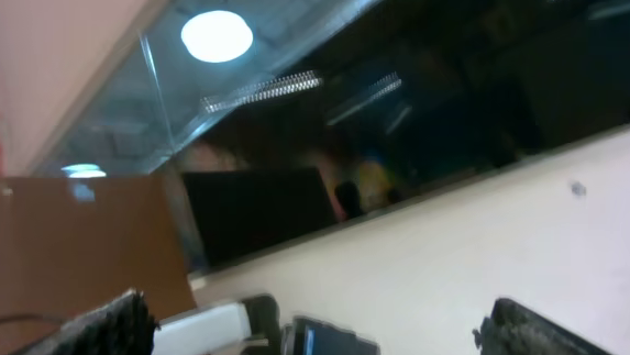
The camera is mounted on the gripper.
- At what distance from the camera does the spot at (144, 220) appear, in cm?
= 89.0
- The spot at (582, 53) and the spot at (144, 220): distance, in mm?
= 963
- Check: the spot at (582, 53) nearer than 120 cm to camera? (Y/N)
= Y
